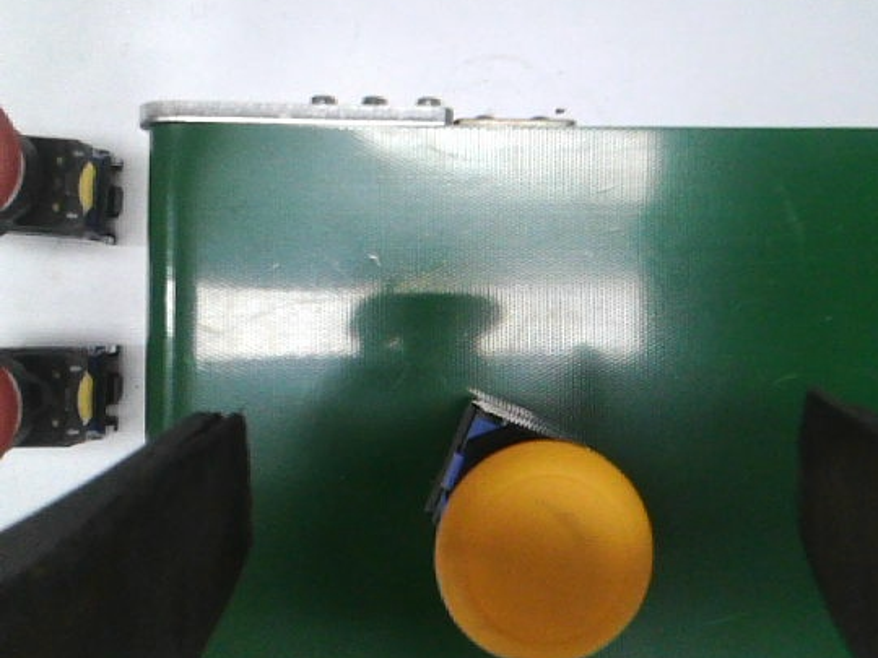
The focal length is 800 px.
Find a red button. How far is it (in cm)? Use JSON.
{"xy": [8, 138], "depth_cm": 19.7}
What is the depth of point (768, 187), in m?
0.22
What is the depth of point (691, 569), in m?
0.21
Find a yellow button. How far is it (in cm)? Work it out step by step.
Location: (543, 556)
Edges: (436, 553), (652, 553)
Size in the image = 652 - 436 = 216 px
True size: about 3.8 cm
Depth = focal length * true size / size in the image = 800 * 3.8 / 216 = 14.1 cm
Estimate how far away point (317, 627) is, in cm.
20.3
